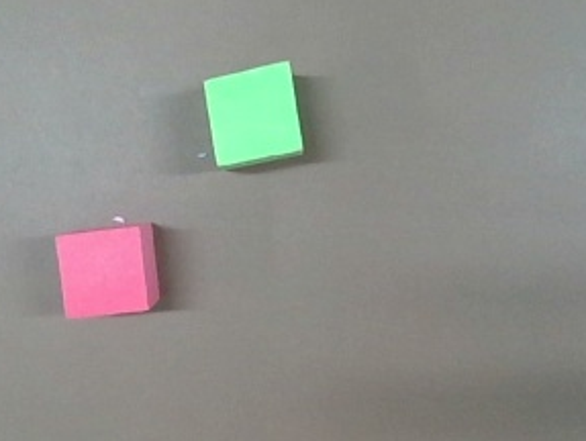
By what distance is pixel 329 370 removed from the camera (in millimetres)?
609

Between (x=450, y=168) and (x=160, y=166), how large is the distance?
0.22 metres

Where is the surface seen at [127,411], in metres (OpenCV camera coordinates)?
(-0.131, 0.151, 0.607)

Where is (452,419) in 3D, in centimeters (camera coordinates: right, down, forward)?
(12.3, 15.5, 61.2)

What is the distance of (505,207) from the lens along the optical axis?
60.9cm

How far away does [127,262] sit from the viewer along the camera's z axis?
0.55 meters

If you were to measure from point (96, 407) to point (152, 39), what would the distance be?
28.6 centimetres

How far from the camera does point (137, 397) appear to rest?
60.7 cm

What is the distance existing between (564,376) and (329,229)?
8.41 inches

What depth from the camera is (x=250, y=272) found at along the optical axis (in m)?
0.61

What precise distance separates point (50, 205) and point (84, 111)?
0.08 meters

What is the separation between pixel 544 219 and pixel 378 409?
0.625ft

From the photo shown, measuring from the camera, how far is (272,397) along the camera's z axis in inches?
23.98

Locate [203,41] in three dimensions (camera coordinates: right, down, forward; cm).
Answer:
(-6.8, -13.2, 60.1)

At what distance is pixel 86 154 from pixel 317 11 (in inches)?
7.97

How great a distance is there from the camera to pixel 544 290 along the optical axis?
24.06 inches

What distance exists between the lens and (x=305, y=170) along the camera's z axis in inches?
23.80

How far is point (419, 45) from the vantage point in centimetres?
60.4
